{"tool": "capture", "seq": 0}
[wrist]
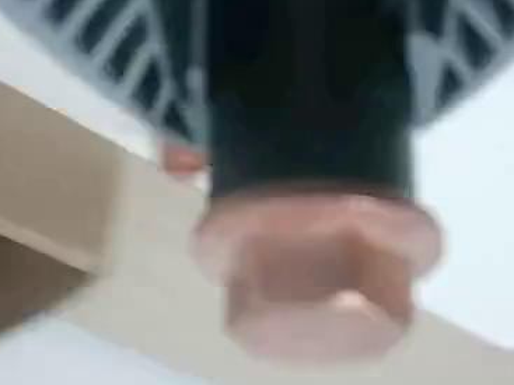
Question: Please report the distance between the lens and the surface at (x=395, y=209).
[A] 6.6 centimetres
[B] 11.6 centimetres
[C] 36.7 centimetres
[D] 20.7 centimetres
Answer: [B] 11.6 centimetres

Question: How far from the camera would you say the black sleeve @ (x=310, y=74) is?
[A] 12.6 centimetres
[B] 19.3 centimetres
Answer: [A] 12.6 centimetres

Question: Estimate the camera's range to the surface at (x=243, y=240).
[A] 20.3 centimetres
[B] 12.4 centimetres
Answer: [B] 12.4 centimetres

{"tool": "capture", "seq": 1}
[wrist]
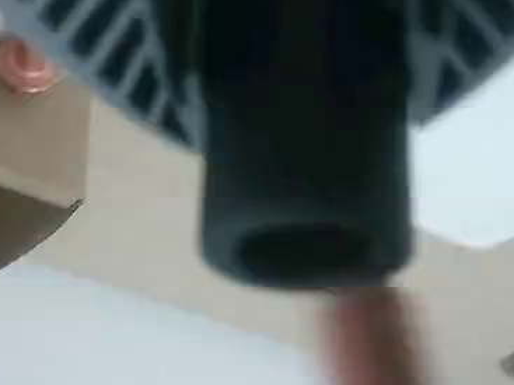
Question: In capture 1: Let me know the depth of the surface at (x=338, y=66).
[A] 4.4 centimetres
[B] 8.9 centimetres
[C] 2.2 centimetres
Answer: [B] 8.9 centimetres

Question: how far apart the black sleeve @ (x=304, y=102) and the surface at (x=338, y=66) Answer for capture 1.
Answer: 0.7 centimetres

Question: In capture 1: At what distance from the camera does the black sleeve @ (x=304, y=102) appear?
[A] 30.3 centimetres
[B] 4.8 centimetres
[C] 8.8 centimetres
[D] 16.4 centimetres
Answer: [C] 8.8 centimetres

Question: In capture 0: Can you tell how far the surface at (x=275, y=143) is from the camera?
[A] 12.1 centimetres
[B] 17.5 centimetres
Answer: [A] 12.1 centimetres

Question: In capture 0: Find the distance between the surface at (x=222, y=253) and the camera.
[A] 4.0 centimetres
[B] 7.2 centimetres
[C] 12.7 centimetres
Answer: [C] 12.7 centimetres

